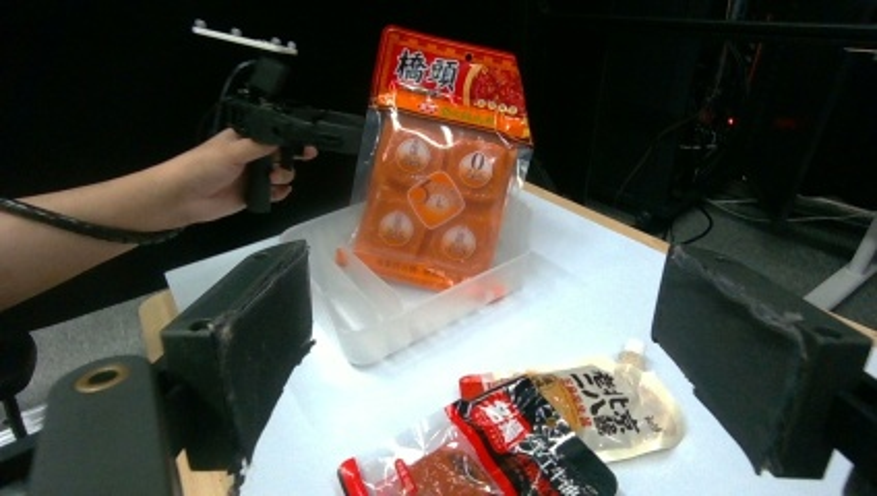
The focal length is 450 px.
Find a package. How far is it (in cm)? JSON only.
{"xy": [445, 151], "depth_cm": 47.5}
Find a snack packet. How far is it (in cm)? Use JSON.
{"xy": [495, 447], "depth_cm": 31.3}
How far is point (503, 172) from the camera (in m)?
0.478
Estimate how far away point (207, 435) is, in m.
0.068
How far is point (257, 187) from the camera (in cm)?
45.1
